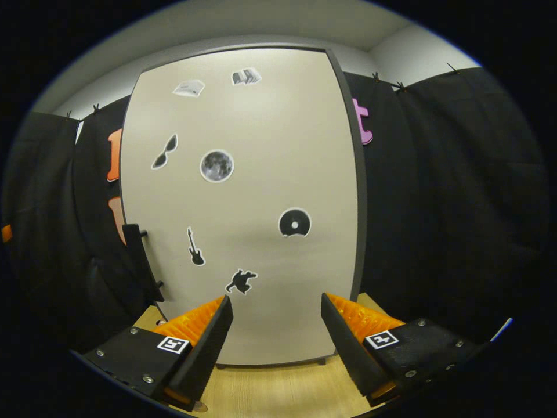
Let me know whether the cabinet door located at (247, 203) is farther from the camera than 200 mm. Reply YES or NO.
YES
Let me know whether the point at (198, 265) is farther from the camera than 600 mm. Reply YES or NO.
NO
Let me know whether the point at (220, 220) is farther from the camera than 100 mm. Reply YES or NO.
YES
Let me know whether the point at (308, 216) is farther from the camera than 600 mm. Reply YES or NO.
NO
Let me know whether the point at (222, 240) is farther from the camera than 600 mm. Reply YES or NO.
NO
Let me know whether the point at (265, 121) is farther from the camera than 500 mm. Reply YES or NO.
NO
